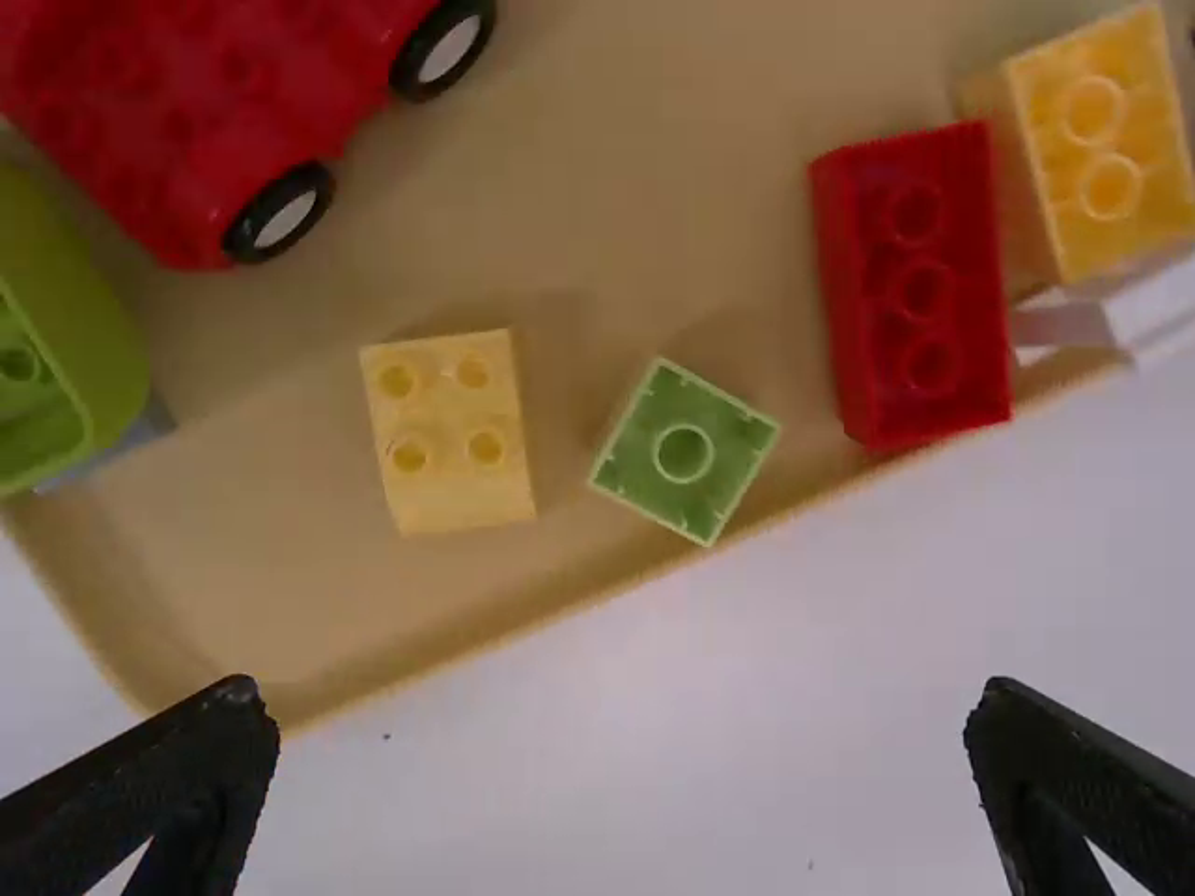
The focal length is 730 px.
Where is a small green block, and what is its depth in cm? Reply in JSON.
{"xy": [682, 452], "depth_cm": 16.6}
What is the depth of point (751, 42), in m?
0.165
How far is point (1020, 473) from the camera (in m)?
0.192
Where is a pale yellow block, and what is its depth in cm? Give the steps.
Pixel: (449, 432)
Edges: (374, 444), (522, 423)
Span in the image = √((522 − 374)² + (444 − 423)²) = 149 px
True span ≈ 3.3 cm
Depth = focal length × true span / span in the image = 730 × 3.3 / 149 = 16.2 cm
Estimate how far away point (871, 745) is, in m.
0.208
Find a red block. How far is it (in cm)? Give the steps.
Pixel: (917, 288)
Edges: (896, 135), (928, 443)
Span in the image = √((928 − 896)² + (443 − 135)²) = 310 px
True span ≈ 6.7 cm
Depth = focal length × true span / span in the image = 730 × 6.7 / 310 = 15.8 cm
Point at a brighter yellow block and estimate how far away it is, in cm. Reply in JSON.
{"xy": [1102, 140], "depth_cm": 15.2}
